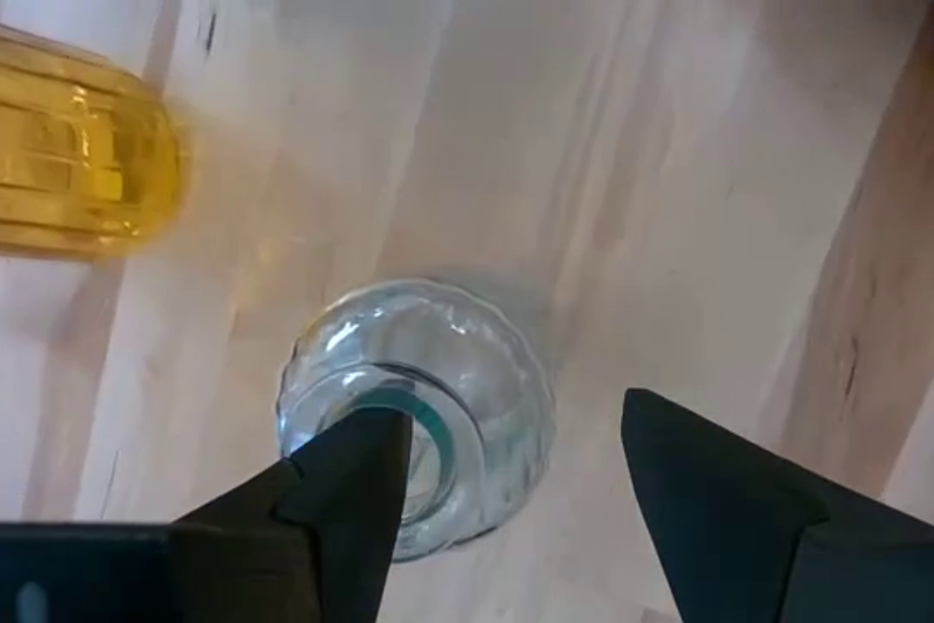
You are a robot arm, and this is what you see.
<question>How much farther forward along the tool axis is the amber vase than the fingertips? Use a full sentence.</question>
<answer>Projected onto the approach axis, the distance from the fingertips to the amber vase comes to 57 mm.</answer>
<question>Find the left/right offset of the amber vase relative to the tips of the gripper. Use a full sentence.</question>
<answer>For the fingers to line up with the amber vase, the hand should shift 127 mm to the left.</answer>
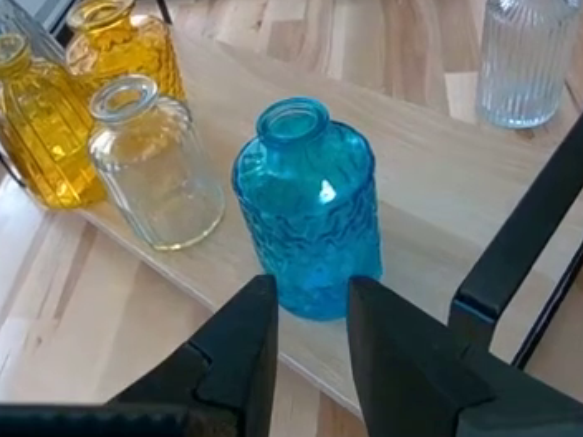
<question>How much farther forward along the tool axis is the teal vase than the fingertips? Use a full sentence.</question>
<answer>Projected onto the approach axis, the distance from the fingertips to the teal vase comes to 110 mm.</answer>
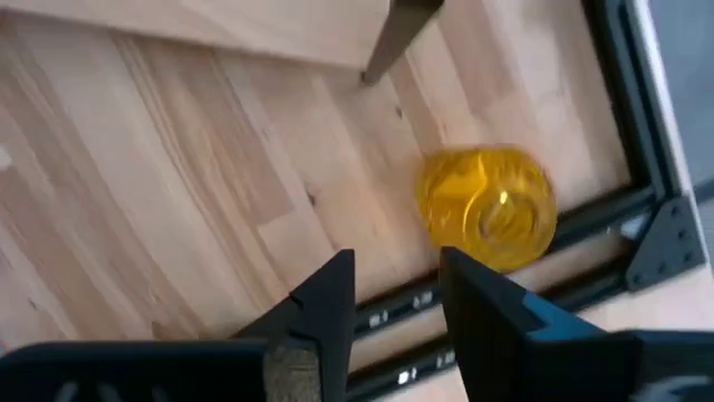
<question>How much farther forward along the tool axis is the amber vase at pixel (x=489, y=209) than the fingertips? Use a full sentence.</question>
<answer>Projected onto the approach axis, the distance from the fingertips to the amber vase at pixel (x=489, y=209) comes to 72 mm.</answer>
